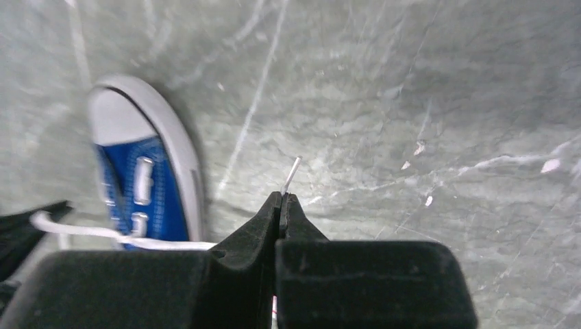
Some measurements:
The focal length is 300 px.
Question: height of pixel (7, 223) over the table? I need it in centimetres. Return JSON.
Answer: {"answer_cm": 9.9}

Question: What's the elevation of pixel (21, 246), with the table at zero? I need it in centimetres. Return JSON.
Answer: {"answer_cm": 9.5}

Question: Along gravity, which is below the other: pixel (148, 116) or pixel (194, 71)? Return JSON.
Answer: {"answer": "pixel (194, 71)"}

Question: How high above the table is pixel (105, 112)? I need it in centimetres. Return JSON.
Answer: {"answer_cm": 4.2}

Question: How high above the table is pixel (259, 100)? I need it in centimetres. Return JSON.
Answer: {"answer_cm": 0.0}

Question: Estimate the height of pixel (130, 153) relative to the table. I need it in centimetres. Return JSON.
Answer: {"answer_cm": 4.2}

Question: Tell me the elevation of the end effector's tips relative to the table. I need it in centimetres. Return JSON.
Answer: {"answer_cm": 9.5}

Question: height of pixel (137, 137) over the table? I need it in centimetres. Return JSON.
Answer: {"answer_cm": 3.9}

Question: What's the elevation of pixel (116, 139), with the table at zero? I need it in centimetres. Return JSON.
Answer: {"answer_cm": 4.3}

